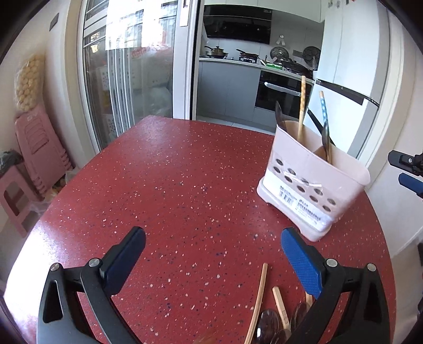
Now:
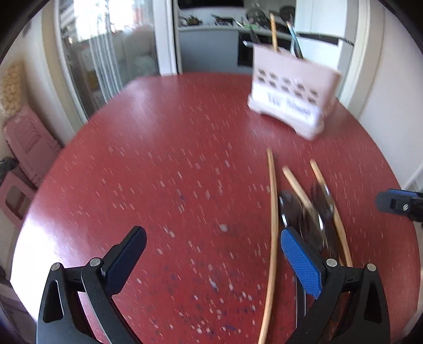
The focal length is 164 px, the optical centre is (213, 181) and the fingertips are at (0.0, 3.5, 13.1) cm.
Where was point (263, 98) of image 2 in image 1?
[274, 189]
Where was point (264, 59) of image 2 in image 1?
[285, 148]
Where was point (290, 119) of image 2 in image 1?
[298, 219]
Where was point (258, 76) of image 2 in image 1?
[274, 165]
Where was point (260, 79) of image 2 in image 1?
[276, 169]
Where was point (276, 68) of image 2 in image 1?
[297, 164]
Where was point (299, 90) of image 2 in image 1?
[316, 194]
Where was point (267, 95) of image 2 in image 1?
[280, 190]
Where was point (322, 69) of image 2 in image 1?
[349, 181]
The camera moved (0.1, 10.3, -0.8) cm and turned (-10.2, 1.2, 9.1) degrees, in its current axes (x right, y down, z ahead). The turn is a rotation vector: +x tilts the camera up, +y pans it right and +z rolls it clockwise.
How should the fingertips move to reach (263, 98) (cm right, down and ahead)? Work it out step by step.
In image 1: (274, 189)
Lens distortion: too large to triangulate
Depth by eye ≈ 26.2 cm
Right of the camera ≈ 9.0 cm
Down from the camera ≈ -15.1 cm
Offset = (right, down, depth) - fingertips = (9.0, -15.1, 26.2) - (0.0, 3.5, 13.1) = (9.0, -18.6, 13.1) cm
Is that point where the fingertips would close? no
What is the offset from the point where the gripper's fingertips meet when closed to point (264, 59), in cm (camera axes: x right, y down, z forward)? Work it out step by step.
In image 1: (285, 148)
Lens distortion: too large to triangulate
Depth by eye ≈ 20.1 cm
Right of the camera ≈ 8.2 cm
Down from the camera ≈ -19.7 cm
Offset = (right, down, depth) - fingertips = (8.2, -19.7, 20.1) - (0.0, 3.5, 13.1) = (8.2, -23.2, 7.0) cm
Is that point where the fingertips would close? no
